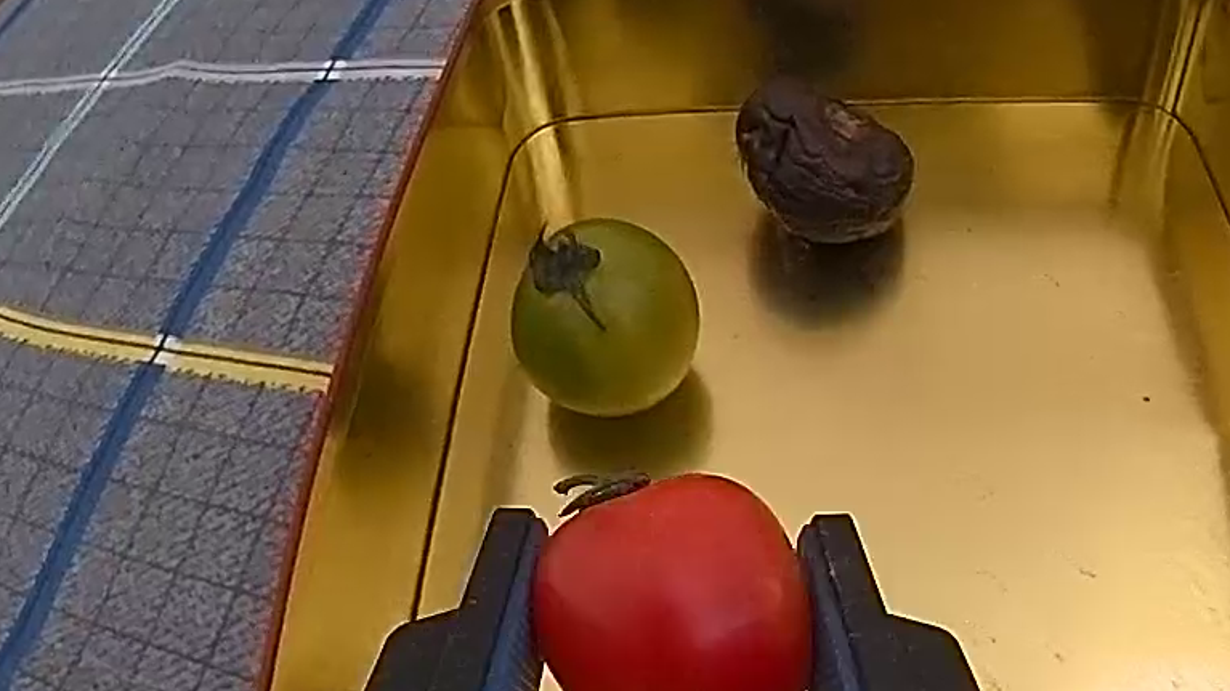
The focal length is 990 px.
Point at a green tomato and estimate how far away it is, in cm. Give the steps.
Pixel: (603, 307)
Edges: (597, 414), (612, 220)
Size in the image = √((612 - 597)² + (414 - 220)²) = 195 px
Actual size ≈ 3.5 cm
Distance from the camera = focal length × actual size / size in the image = 990 × 3.5 / 195 = 17.8 cm
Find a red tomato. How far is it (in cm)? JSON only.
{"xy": [675, 618], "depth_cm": 9.6}
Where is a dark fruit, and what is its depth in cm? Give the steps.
Pixel: (826, 170)
Edges: (735, 131), (901, 204)
Size in the image = √((901 - 735)² + (204 - 131)²) = 181 px
Actual size ≈ 3.7 cm
Distance from the camera = focal length × actual size / size in the image = 990 × 3.7 / 181 = 20.2 cm
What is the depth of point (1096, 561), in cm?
15.9
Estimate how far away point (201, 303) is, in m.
0.229
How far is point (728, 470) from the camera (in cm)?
18.2
